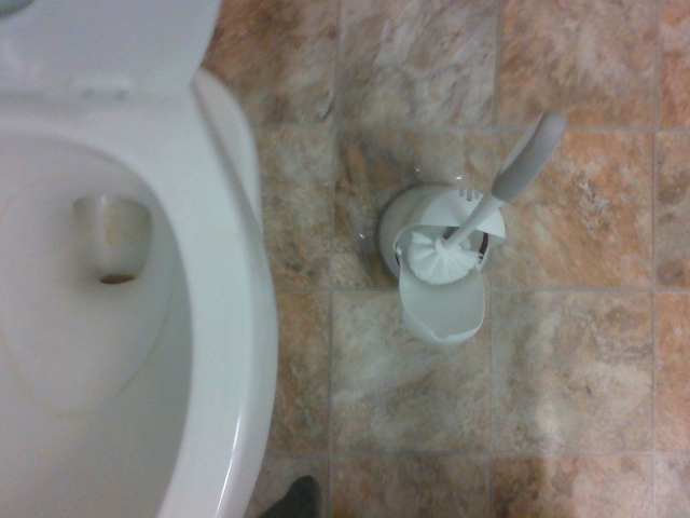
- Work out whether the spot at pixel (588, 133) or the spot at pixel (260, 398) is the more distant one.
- the spot at pixel (588, 133)
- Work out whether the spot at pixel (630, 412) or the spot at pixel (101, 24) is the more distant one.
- the spot at pixel (630, 412)
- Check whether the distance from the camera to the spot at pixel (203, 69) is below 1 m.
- yes
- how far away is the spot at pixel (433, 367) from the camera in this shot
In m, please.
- ~0.804 m
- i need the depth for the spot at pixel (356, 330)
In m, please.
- ~0.802 m
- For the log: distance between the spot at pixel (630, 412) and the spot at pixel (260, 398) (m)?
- ~0.552 m
